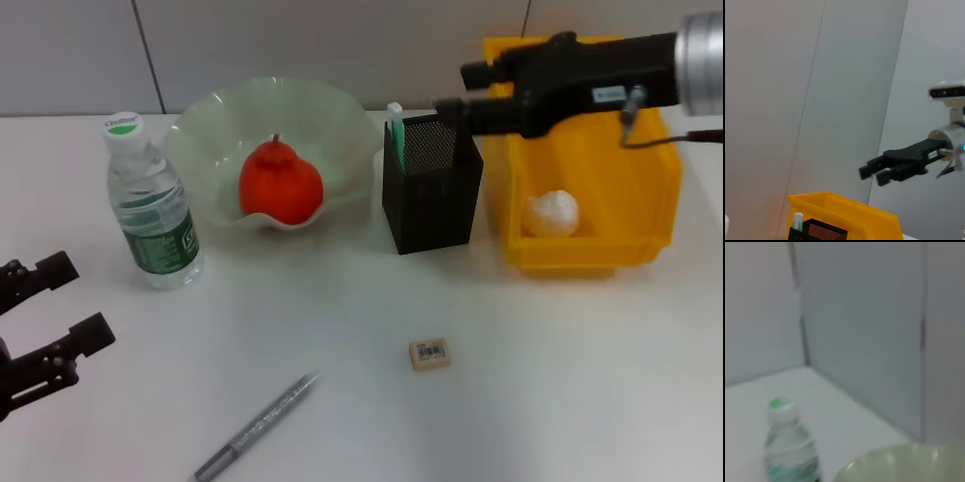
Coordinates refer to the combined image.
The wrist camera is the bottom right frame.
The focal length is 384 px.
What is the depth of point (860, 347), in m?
0.678
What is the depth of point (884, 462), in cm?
50.9
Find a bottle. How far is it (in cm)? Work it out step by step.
Position in the image: (792, 463)
Opposite edges: (765, 464), (818, 457)
Size in the image = sqrt((818 - 765)**2 + (464 - 457)**2) = 53 px
Actual size ~ 5.8 cm
Depth = focal length * actual size / size in the image = 384 * 5.8 / 53 = 42.0 cm
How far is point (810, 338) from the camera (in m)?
0.857
